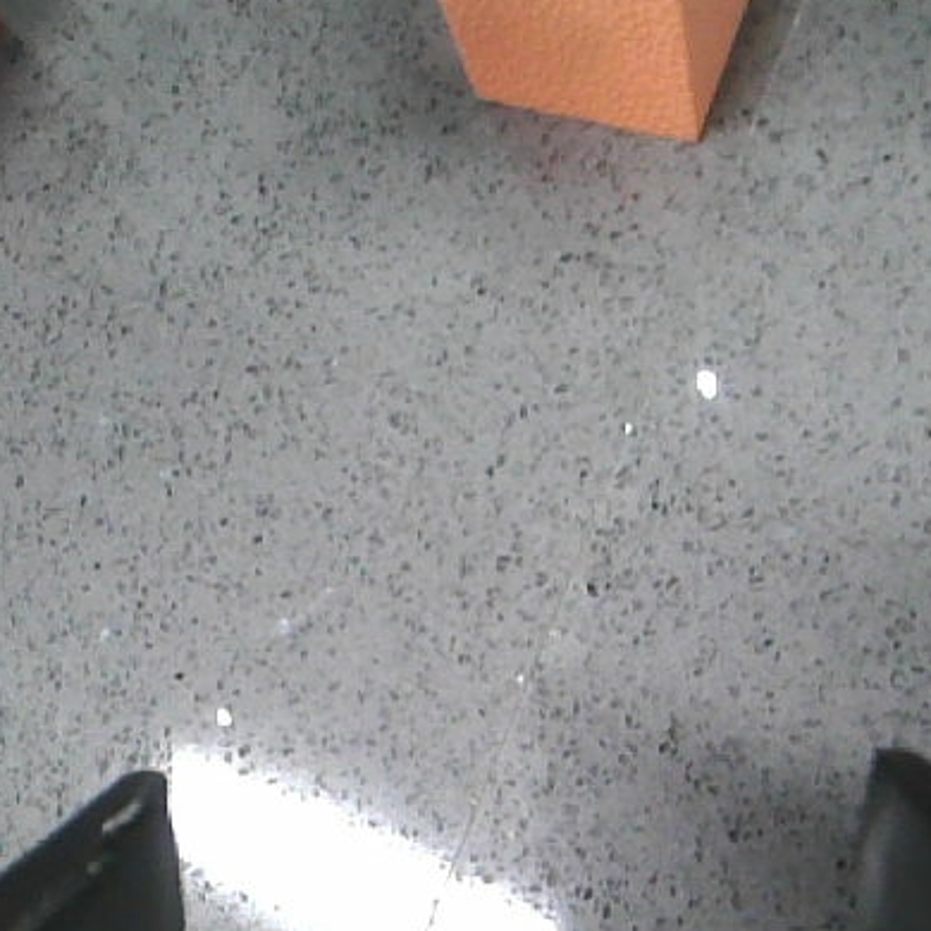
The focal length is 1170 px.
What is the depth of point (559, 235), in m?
0.29
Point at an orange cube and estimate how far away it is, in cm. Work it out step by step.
Position in the image: (626, 56)
Edges: (464, 62), (724, 62)
Apparent size = 724 − 464 = 260 px
Physical size ≈ 6.4 cm
Distance from the camera = focal length × physical size / apparent size = 1170 × 6.4 / 260 = 28.8 cm
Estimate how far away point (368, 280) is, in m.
0.30
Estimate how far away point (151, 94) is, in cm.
33.3
